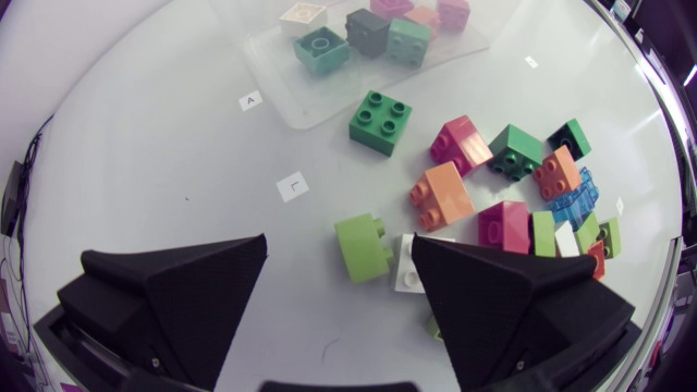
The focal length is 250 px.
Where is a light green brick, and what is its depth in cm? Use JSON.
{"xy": [365, 245], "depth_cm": 11.4}
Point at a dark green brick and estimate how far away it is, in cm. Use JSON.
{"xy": [380, 121], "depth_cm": 15.1}
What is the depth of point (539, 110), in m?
0.17
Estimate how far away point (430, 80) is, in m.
0.18
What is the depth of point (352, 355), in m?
0.12
